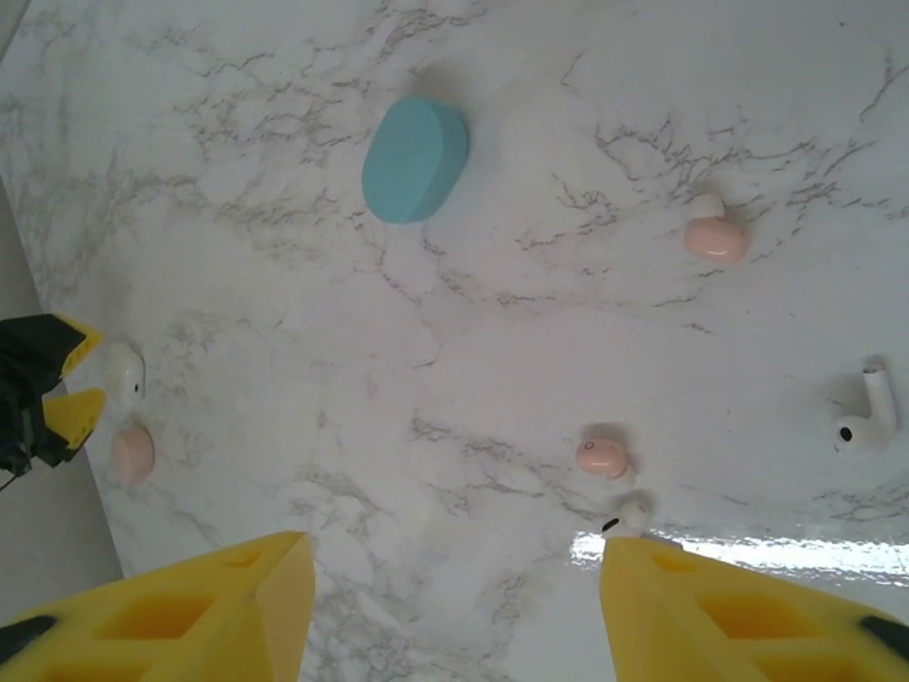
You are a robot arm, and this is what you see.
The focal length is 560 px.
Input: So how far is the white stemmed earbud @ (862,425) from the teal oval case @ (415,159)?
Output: about 19.9 cm
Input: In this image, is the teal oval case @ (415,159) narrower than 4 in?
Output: yes
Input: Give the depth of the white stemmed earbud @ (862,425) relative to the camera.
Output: about 17.8 cm
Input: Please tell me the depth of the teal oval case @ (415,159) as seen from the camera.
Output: about 25.0 cm
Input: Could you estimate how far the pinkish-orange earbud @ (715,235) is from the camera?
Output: about 19.4 cm
